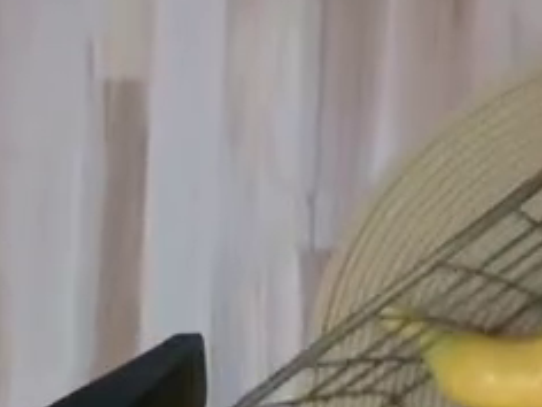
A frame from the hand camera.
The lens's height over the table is 355 millimetres.
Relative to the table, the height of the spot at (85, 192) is 0 millimetres.
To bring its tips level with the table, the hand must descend 249 millimetres.
